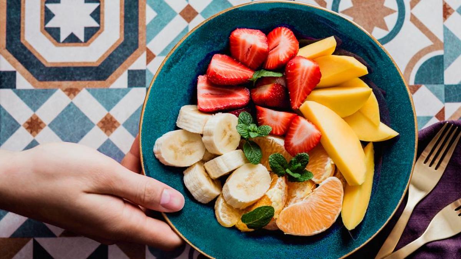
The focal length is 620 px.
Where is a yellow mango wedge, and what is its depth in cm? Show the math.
Location: (359, 193)
Opposite edges: (347, 228), (372, 143)
Size in pixels = sqrt((372 - 347)^2 + (228 - 143)^2) = 89 px
Physical size: about 7.3 cm
Distance = focal length * physical size / size in pixels = 620 * 7.3 / 89 = 50.9 cm
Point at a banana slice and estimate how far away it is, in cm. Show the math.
Location: (179, 148)
Opposite edges: (153, 149), (204, 147)
Size in pixels = sqrt((204 - 153)^2 + (149 - 147)^2) = 51 px
Physical size: about 4.1 cm
Distance = focal length * physical size / size in pixels = 620 * 4.1 / 51 = 49.8 cm
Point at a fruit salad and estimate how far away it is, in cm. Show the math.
Location: (279, 135)
Opposite edges: (157, 139), (395, 135)
Size in pixels = sqrt((395 - 157)^2 + (139 - 135)^2) = 238 px
Physical size: about 19.2 cm
Distance = focal length * physical size / size in pixels = 620 * 19.2 / 238 = 50.0 cm
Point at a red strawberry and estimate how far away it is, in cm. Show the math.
Location: (219, 96)
Opposite edges: (196, 94), (249, 99)
Size in pixels = sqrt((249 - 196)^2 + (99 - 94)^2) = 53 px
Physical size: about 4.3 cm
Distance = focal length * physical size / size in pixels = 620 * 4.3 / 53 = 50.3 cm
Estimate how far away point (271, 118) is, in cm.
50.2
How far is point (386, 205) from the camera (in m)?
0.502
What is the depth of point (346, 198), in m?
0.506
